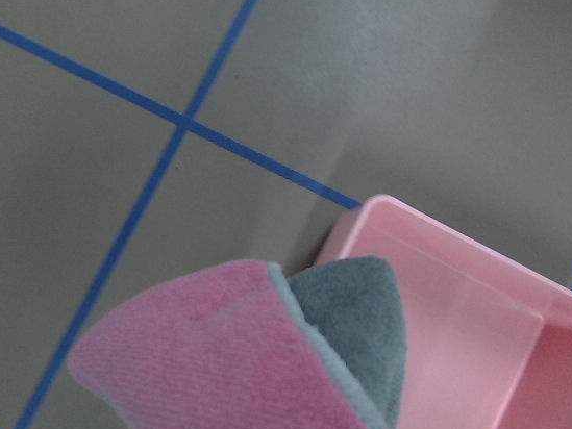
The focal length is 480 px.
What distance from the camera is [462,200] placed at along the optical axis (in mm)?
452

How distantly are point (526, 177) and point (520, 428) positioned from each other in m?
0.230

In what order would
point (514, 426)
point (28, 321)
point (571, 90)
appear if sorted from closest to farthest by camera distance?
point (28, 321), point (514, 426), point (571, 90)

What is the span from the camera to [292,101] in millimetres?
432

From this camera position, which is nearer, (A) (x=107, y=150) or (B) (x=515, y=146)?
(A) (x=107, y=150)

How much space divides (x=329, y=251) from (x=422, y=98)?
17.7 cm

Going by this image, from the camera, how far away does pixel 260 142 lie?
0.428 metres

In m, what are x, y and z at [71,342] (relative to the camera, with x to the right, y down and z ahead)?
(-0.180, 0.107, 0.405)

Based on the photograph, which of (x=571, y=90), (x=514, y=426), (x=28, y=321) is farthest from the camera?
(x=571, y=90)

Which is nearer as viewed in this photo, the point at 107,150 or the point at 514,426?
the point at 107,150

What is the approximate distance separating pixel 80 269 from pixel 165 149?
12.4cm

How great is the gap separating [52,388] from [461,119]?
1.418ft

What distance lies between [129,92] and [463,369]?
1.282 ft

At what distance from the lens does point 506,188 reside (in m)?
0.459

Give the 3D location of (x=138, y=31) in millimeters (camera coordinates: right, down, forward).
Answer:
(-128, -158, 414)

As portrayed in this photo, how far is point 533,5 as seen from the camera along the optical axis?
1.522 feet

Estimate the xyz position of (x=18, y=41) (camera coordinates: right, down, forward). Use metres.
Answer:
(-0.224, -0.145, 0.400)

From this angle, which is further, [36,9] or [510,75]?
[510,75]

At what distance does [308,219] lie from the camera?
0.432m

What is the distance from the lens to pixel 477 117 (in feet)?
1.495

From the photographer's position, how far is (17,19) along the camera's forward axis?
401 mm

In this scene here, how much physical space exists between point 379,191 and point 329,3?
0.177m

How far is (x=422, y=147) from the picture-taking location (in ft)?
1.469
